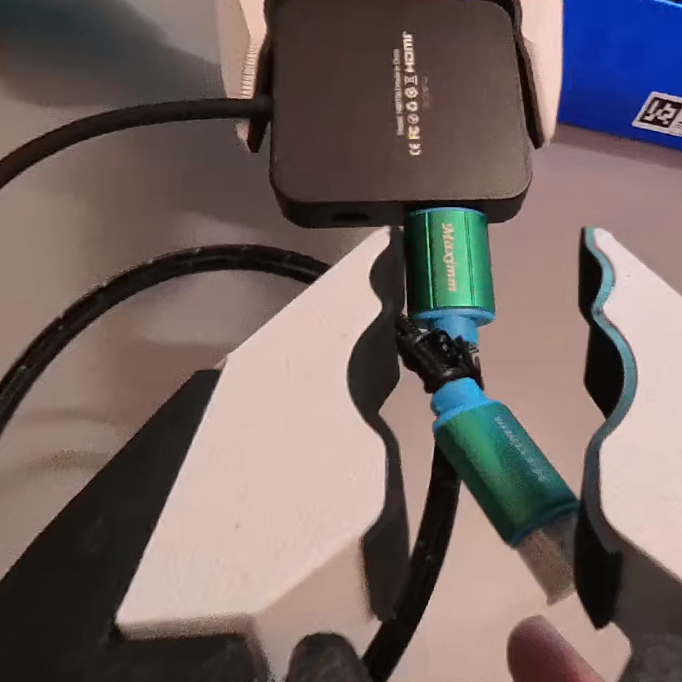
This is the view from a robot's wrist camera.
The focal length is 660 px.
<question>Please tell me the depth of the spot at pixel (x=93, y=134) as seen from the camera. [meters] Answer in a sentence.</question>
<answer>The distance between the lens and the spot at pixel (x=93, y=134) is 0.188 metres.</answer>
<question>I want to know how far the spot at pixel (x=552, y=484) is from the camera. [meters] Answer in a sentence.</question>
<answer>Along the camera's viewing axis, the spot at pixel (x=552, y=484) is 0.111 metres out.</answer>
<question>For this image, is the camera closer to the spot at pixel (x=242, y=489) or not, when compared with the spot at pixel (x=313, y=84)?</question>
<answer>Yes.</answer>
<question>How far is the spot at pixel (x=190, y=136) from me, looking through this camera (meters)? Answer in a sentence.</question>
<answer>Looking through the camera, the spot at pixel (x=190, y=136) is about 0.357 metres away.</answer>
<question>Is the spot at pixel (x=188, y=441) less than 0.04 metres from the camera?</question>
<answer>No.</answer>
